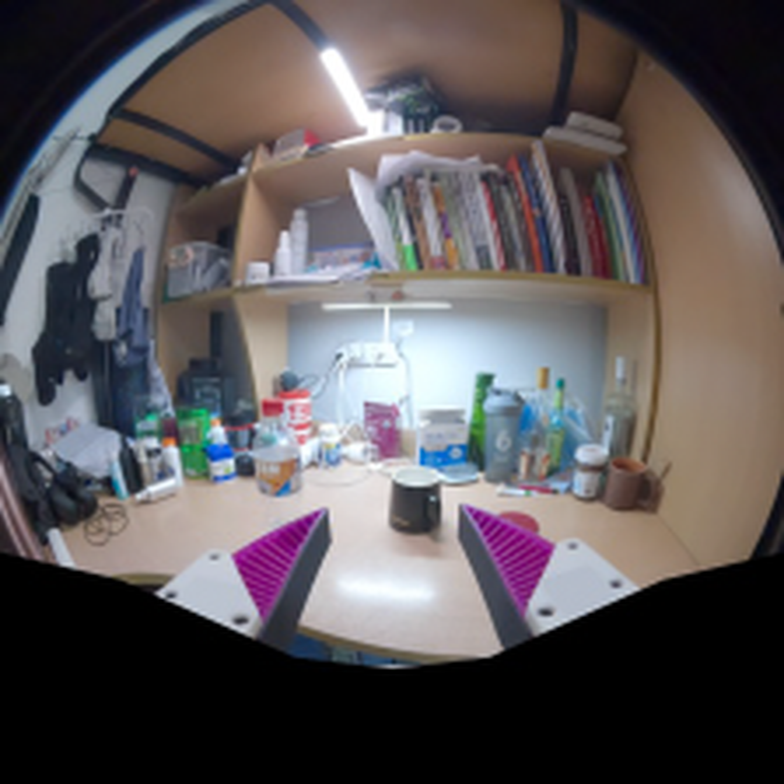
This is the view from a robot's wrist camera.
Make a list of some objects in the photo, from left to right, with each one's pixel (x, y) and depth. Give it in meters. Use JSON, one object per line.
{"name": "blue glue bottle", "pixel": [218, 453], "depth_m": 0.640}
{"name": "pink packet", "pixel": [379, 421], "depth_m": 0.843}
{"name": "book", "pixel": [411, 194], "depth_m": 0.596}
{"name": "black mug", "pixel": [414, 505], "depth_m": 0.489}
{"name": "book", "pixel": [432, 229], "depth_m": 0.593}
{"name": "green glass bottle", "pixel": [477, 428], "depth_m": 0.782}
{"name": "book", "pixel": [481, 232], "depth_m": 0.593}
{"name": "gray shaker bottle", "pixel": [502, 407], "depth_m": 0.661}
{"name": "book", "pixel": [530, 183], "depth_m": 0.518}
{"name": "book", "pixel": [540, 166], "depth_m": 0.476}
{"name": "green glass bottle", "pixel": [554, 428], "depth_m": 0.677}
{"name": "book", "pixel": [568, 183], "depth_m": 0.503}
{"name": "white plastic jar", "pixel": [589, 470], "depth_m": 0.548}
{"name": "clear glass bottle", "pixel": [621, 418], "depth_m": 0.579}
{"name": "brown mug", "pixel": [631, 484], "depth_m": 0.471}

